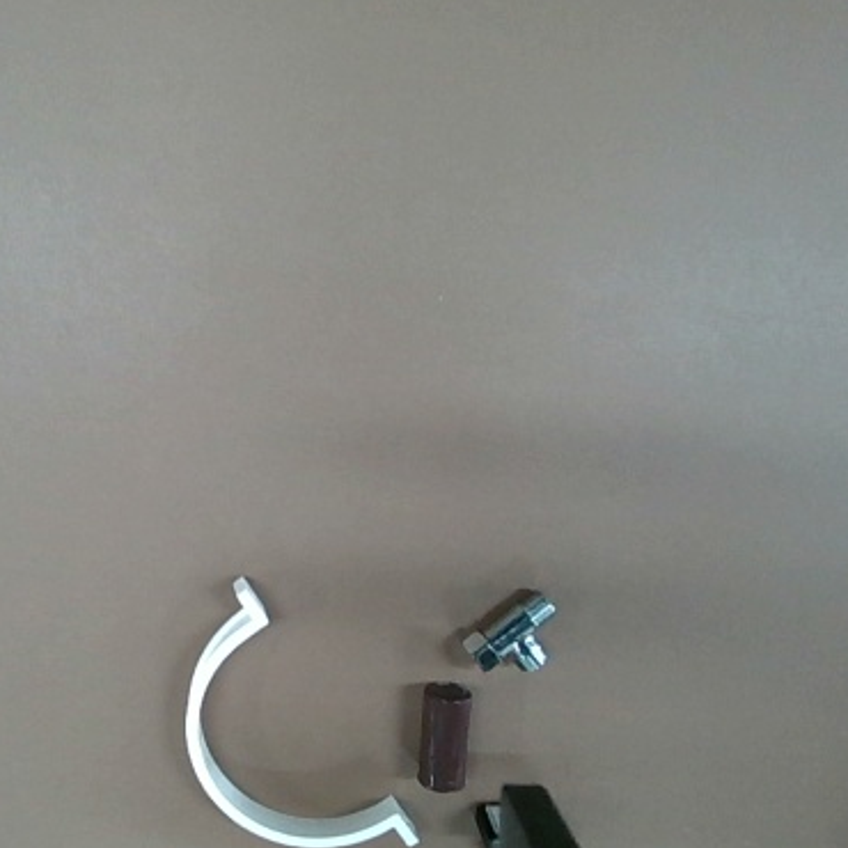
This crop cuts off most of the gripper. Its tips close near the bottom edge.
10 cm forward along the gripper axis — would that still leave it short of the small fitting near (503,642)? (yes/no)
yes

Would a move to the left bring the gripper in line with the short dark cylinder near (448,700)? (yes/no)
no

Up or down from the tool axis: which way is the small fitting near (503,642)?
down

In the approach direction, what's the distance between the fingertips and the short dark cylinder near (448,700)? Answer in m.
approx. 0.367 m

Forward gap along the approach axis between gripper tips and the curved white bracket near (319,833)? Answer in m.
approx. 0.373 m

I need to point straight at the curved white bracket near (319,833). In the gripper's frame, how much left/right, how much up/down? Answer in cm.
right by 2.6 cm, down by 18.0 cm

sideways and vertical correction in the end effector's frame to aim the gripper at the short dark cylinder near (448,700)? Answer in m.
right by 0.103 m, down by 0.093 m

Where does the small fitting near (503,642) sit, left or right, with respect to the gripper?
right

